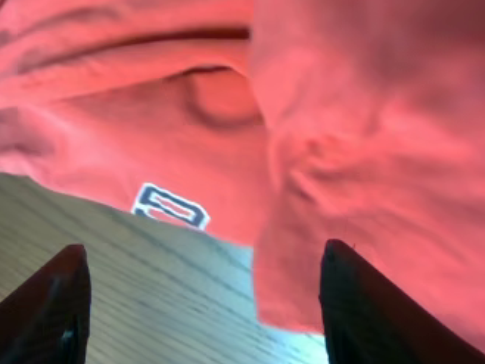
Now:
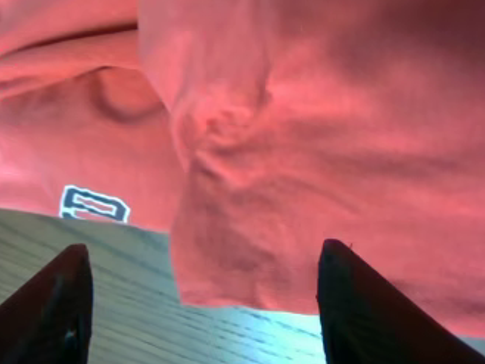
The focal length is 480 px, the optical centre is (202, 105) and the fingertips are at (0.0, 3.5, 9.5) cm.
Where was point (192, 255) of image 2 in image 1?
[275, 275]
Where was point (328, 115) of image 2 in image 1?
[442, 155]
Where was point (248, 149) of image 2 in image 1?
[349, 177]
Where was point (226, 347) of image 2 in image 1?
out of view
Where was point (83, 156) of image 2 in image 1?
[168, 157]
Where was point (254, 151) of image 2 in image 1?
[355, 179]
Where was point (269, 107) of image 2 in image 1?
[378, 137]
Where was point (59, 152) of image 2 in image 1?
[143, 150]
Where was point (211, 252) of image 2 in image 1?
[296, 275]
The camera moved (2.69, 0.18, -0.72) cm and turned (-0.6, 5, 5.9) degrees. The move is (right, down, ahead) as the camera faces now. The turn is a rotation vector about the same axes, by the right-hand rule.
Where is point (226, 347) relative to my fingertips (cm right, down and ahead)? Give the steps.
Match in image 1: out of view, so can't triangulate
Depth ~ 24.0 cm
Right of the camera = (x - centre x) * depth / focal length = (226 - 202) * 24.0 / 480 = 1.2 cm
Down from the camera = (y - centre y) * depth / focal length = (347 - 105) * 24.0 / 480 = 12.1 cm
Offset = (right, down, depth) - fingertips = (1.2, 12.1, 24.0) - (0.0, 3.5, 9.5) = (1.2, 8.6, 14.5) cm
Would closing now pinch that exact spot? no
